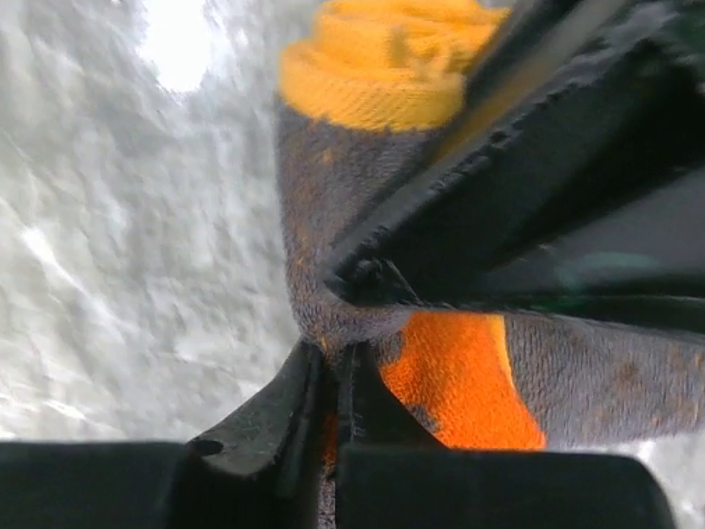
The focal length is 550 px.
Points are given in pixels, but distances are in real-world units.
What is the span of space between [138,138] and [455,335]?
0.099 meters

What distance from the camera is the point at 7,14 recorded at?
0.453ft

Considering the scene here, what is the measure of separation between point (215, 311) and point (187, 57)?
0.070m

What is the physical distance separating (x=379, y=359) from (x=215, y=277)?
0.056 meters

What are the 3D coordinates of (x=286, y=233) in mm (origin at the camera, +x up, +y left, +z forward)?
(7, 15, 128)

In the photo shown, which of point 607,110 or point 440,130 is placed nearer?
point 607,110

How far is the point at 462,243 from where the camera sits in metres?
0.098

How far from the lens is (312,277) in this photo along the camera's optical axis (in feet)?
0.407

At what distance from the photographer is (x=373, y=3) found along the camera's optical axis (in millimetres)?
121

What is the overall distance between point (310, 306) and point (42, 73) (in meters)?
0.093

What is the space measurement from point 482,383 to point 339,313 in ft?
0.158

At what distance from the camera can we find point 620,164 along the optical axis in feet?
0.266

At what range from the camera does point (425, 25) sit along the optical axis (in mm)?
116

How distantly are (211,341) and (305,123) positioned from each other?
3.06 inches

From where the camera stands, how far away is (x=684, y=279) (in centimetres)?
9.1

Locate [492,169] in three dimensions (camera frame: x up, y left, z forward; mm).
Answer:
(15, -22, 87)

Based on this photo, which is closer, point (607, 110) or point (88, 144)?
point (607, 110)

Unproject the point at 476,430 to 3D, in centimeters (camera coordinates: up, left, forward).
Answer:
(-4.4, -3.3, 14.5)

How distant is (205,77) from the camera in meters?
0.144

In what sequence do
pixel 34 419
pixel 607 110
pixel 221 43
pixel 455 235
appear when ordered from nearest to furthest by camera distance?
1. pixel 607 110
2. pixel 455 235
3. pixel 221 43
4. pixel 34 419

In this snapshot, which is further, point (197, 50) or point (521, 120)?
point (197, 50)

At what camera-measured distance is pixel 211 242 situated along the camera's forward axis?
155mm

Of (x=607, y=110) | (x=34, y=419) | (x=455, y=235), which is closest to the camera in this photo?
(x=607, y=110)
